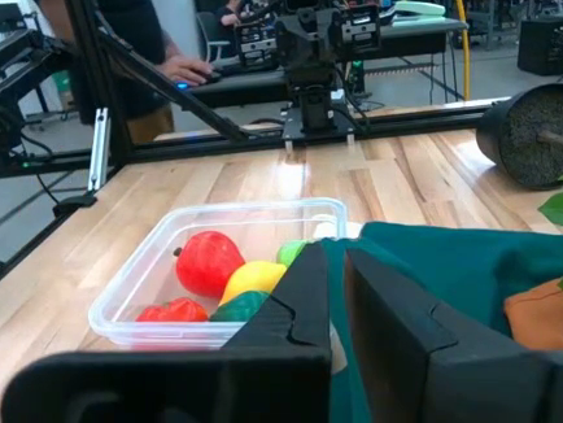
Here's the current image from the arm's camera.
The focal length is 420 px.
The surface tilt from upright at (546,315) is 71°.
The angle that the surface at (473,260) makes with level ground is 26°.
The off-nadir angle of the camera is 63°.
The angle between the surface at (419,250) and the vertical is 88°.
